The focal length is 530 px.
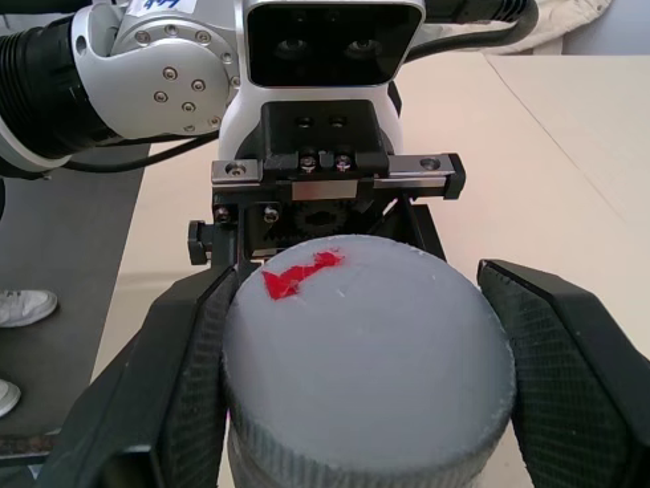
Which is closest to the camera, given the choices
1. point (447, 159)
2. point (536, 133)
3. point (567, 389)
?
point (567, 389)

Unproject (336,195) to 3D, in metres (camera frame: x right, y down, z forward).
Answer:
(0.003, -0.015, 0.157)

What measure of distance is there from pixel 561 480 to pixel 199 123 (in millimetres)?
207

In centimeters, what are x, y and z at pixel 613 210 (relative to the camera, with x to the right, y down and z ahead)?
(25.0, -3.0, 45.5)

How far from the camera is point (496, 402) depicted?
79mm

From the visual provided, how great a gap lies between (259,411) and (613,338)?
4.9 cm

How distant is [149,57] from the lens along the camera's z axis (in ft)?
0.689

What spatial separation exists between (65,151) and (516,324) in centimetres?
23.6

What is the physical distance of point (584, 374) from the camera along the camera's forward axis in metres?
0.066

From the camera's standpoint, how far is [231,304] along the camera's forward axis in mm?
93

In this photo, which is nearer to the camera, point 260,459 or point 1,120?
point 260,459

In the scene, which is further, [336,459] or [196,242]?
[196,242]

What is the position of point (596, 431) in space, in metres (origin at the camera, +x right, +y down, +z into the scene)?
(0.033, 0.023, 0.064)

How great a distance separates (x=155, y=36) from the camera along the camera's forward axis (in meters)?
0.208

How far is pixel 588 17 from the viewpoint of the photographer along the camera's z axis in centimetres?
105.8

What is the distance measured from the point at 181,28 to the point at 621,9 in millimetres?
1110

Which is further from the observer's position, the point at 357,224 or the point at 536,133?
the point at 536,133

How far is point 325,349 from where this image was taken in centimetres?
8.3

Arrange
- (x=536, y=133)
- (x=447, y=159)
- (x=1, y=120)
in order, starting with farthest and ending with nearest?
1. (x=536, y=133)
2. (x=1, y=120)
3. (x=447, y=159)

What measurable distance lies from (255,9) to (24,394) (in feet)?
3.882

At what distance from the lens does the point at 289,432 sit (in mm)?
74

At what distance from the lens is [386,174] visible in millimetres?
153
